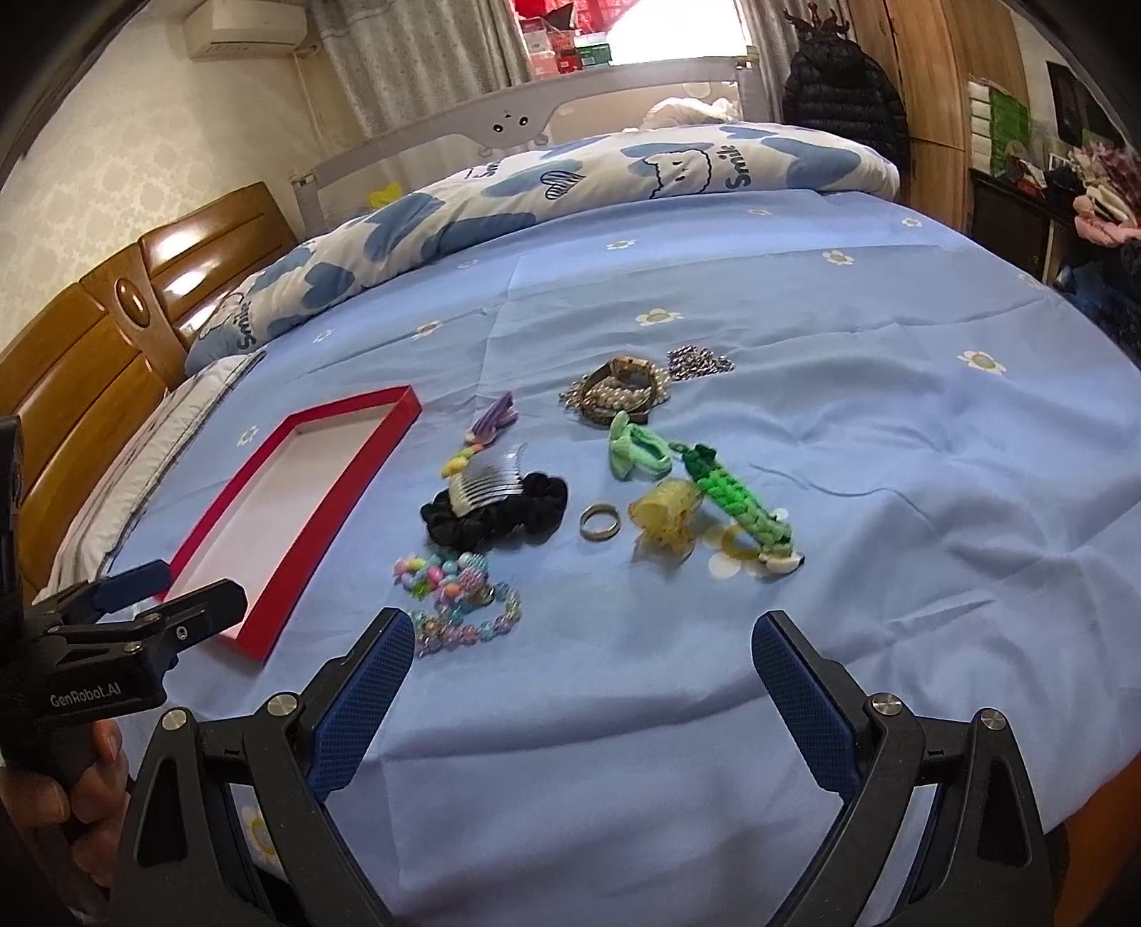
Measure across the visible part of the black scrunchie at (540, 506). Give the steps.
Actual span ~ 8.7 cm
Edge pixels: (426, 527), (567, 499)
Span in the image = sqrt((567 - 426)**2 + (527 - 499)**2) = 144 px
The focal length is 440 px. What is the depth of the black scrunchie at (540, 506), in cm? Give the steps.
Depth = focal length * actual span / span in the image = 440 * 8.7 / 144 = 26.6 cm
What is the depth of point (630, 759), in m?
0.15
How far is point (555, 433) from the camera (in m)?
0.33
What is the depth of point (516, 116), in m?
1.16
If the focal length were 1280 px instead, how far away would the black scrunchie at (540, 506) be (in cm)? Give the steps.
Depth = focal length * actual span / span in the image = 1280 * 8.7 / 144 = 77.3 cm
